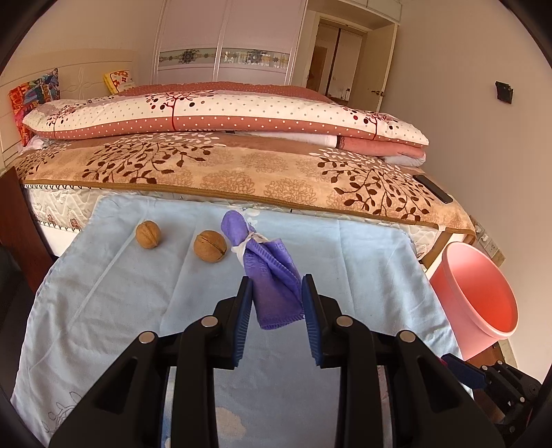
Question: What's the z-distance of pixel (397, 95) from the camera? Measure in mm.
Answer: 1772

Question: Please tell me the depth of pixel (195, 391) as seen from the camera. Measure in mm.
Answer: 44

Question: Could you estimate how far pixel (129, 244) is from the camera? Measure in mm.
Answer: 226

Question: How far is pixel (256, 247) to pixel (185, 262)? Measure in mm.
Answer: 134

